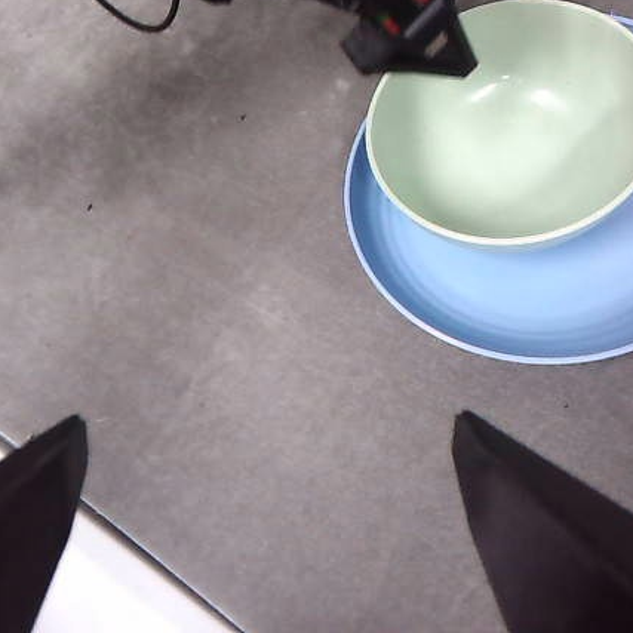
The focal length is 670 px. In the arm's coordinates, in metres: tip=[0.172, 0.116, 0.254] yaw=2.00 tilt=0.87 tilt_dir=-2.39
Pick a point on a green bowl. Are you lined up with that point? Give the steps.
Green bowl: pixel (519, 114)
Going straight down, the gripper lands at: (440, 534)
Offset right in the image ≈ 0.069 m
Offset up in the image ≈ 0.226 m
Image right, in the arm's axes = (cos(yaw), sin(yaw)) = (cos(2.00), sin(2.00)) = (-0.416, 0.909)
Image up, in the arm's axes = (-sin(yaw), cos(yaw)) = (-0.909, -0.416)
Move = offset right * image right + offset up * image up = 0.069 * (-0.416, 0.909) + 0.226 * (-0.909, -0.416) = (-0.234, -0.031) m
Goal = tip + move = (0.172, 0.116) + (-0.234, -0.031) = (-0.062, 0.085) m
Length of the move = sqrt((-0.234)^2 + (-0.031)^2) = 0.236 m
Lined up (within 0.02 m)? 0.236 >= 0.02, so no
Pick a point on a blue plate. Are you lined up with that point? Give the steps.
Blue plate: pixel (555, 294)
Going straight down, the gripper lands at: (440, 534)
Offset right in the image ≈ 0.069 m
Offset up in the image ≈ 0.113 m
Image right, in the arm's axes = (cos(yaw), sin(yaw)) = (cos(2.00), sin(2.00)) = (-0.416, 0.909)
Image up, in the arm's axes = (-sin(yaw), cos(yaw)) = (-0.909, -0.416)
Move = offset right * image right + offset up * image up = 0.069 * (-0.416, 0.909) + 0.113 * (-0.909, -0.416) = (-0.131, 0.016) m
Goal = tip + move = (0.172, 0.116) + (-0.131, 0.016) = (0.041, 0.132) m
Length of the move = sqrt((-0.131)^2 + 0.016^2) = 0.132 m
Lined up (within 0.02 m)? 0.132 >= 0.02, so no
